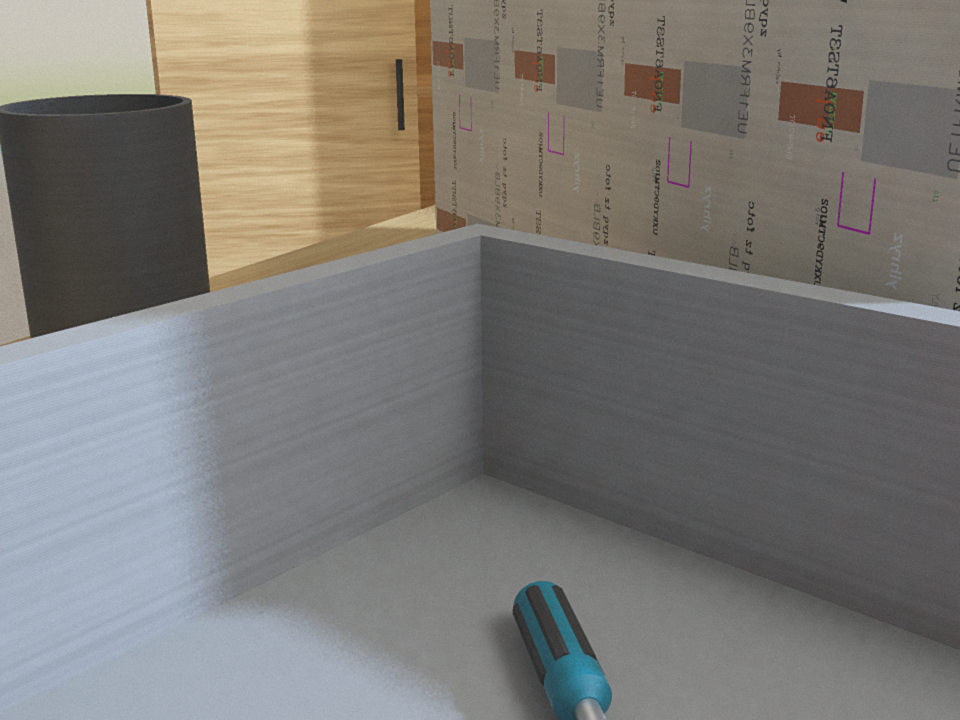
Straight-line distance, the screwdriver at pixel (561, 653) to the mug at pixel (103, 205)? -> Approximately 243mm.
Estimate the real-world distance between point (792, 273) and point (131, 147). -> Approximately 224mm.
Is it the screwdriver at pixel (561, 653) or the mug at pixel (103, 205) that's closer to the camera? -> The screwdriver.
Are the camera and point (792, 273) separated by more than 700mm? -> No.
